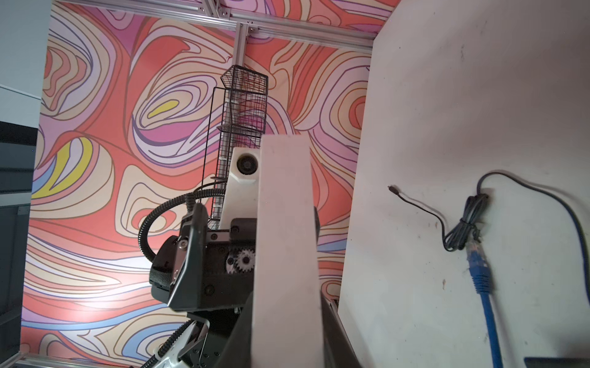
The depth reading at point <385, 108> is 44.1 cm.
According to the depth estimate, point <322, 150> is 62.8 cm from the camera.
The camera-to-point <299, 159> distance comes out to 9.0 cm.
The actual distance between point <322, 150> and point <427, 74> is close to 33.4 cm.
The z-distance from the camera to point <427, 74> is 31.7 cm.
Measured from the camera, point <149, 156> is 61.4 cm away.
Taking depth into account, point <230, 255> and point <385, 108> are 42.9 cm apart.
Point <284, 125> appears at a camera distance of 62.5 cm.
